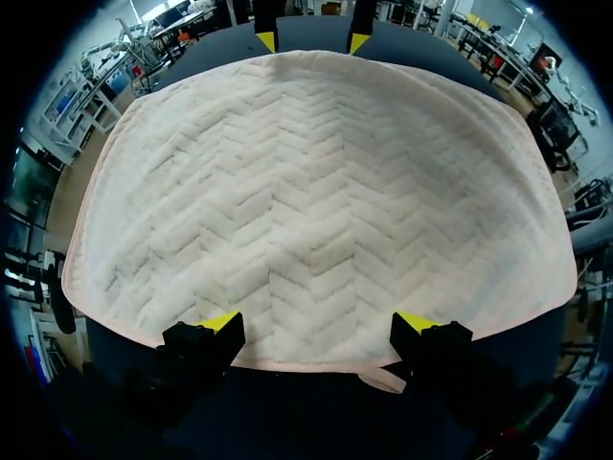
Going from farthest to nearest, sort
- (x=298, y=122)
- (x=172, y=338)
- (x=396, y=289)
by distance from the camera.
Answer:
(x=298, y=122) → (x=396, y=289) → (x=172, y=338)

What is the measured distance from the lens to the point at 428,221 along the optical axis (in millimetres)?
127

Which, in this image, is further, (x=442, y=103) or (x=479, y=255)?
(x=442, y=103)

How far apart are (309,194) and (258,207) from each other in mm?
35

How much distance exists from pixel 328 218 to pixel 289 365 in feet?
0.31

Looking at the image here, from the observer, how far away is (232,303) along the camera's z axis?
0.375ft

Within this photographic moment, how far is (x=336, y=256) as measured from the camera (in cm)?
12.1

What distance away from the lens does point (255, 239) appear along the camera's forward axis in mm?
124

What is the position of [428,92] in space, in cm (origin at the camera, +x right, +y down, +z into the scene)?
(12.8, -16.2, 15.6)

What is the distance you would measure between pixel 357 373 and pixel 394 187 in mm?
127

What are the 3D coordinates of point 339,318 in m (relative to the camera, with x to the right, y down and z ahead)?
(0.015, 0.048, 0.113)

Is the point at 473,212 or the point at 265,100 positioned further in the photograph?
the point at 265,100

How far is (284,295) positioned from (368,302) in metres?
0.05

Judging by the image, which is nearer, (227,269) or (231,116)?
(227,269)

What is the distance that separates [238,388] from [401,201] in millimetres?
170

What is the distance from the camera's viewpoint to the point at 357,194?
0.13m

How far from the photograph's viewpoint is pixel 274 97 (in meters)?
0.15

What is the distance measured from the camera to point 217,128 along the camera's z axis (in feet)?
0.48

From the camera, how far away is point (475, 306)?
11.2 cm

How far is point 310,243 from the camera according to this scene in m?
0.12

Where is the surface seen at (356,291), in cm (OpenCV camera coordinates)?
(2.5, 3.3, 11.7)

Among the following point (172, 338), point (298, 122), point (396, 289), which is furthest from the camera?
point (298, 122)

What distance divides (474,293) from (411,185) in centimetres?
9.7
